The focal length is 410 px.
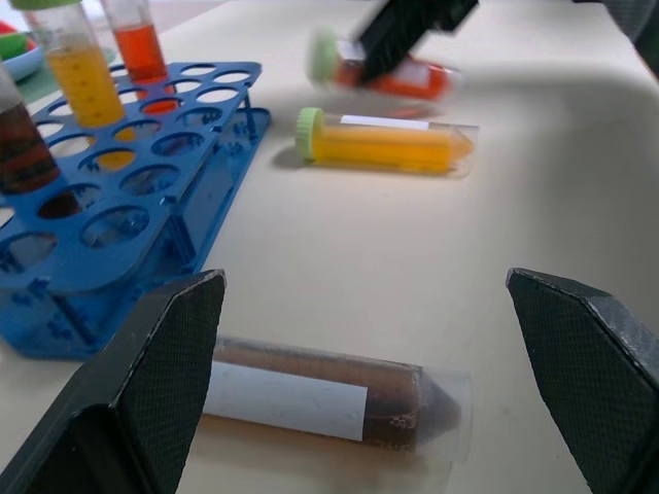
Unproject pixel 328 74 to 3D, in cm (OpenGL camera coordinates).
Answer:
(0.0, 13.3, -30.9)

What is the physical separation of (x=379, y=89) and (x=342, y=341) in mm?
223

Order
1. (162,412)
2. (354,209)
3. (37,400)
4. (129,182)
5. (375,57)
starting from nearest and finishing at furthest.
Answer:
(162,412) < (37,400) < (129,182) < (354,209) < (375,57)

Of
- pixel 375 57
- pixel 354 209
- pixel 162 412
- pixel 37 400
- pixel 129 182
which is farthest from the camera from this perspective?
pixel 375 57

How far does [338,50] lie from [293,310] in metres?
0.21

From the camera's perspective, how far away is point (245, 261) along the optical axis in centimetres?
21.4

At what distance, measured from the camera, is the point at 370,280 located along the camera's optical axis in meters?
0.20

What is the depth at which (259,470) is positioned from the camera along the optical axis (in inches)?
5.35

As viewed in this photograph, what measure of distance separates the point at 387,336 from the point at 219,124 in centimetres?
15.8

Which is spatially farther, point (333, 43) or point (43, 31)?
point (333, 43)

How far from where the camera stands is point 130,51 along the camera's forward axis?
0.948ft

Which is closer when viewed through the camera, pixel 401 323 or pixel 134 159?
pixel 401 323

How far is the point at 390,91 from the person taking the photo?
0.32 m

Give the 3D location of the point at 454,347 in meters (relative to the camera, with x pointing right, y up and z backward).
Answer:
(0.051, -0.040, -0.165)

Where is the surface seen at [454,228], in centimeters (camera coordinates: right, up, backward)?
(6.8, 1.1, -22.1)

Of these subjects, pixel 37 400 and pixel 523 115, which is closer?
pixel 37 400

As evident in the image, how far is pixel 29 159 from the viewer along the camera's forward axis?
0.621ft

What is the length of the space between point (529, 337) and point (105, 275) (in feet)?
0.47

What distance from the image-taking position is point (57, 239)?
17.0cm

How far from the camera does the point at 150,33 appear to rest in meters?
0.29

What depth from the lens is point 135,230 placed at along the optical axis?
176 millimetres

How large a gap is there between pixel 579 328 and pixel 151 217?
161 millimetres
